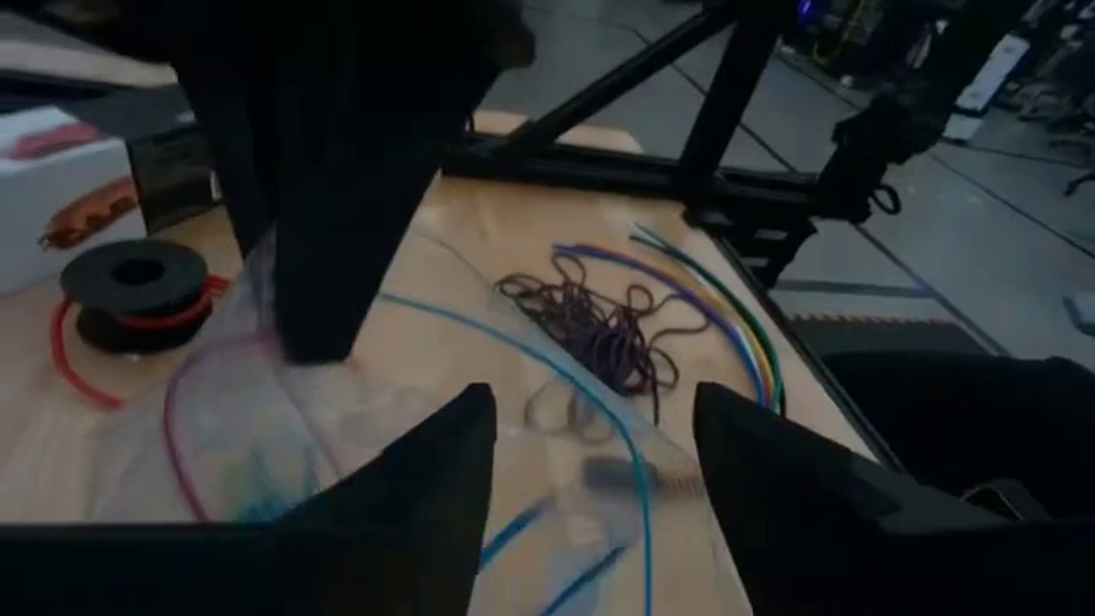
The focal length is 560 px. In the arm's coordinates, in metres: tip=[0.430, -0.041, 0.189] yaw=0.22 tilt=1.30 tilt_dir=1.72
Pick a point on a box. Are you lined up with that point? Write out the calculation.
Box: at (71, 206)
Going straight down, the gripper lands: below the image
Gap right in the image ≈ -0.275 m
Gap up in the image ≈ 0.224 m
Image right, in the arm's axes = (cos(yaw), sin(yaw)) = (cos(0.22), sin(0.22)) = (0.976, 0.218)
Image up, in the arm's axes = (-sin(yaw), cos(yaw)) = (-0.218, 0.976)
Move = gap right × image right + gap up × image up = -0.275 × (0.976, 0.218) + 0.224 × (-0.218, 0.976) = (-0.317, 0.159) m
New position = tip + move = (0.430, -0.041) + (-0.317, 0.159) = (0.113, 0.118) m
Distance to move = √((-0.317)² + 0.159²) = 0.355 m
Lined up (within 0.02 m)? 0.355 ≥ 0.02, so no
